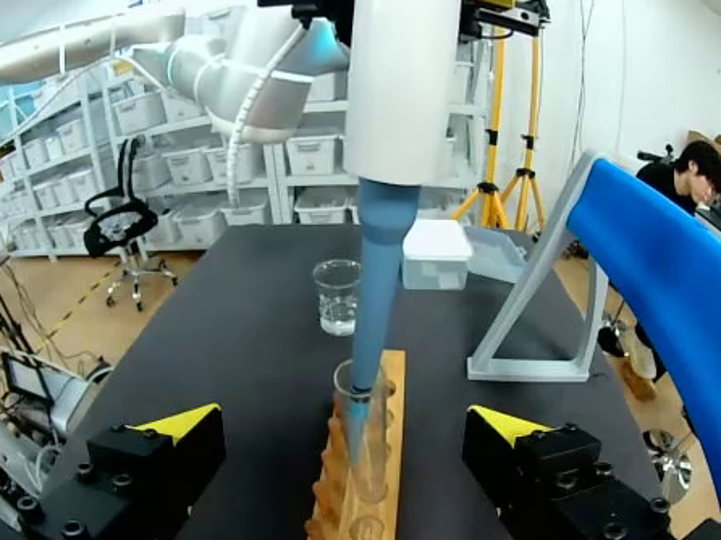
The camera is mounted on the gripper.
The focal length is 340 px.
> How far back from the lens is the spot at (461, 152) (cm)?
212.1 cm
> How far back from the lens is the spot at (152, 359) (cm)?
40.0 cm
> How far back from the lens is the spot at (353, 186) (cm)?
220.5 cm
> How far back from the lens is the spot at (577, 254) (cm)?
216.6 cm
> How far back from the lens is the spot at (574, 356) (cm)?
38.8 cm
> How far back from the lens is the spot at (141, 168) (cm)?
183.7 cm
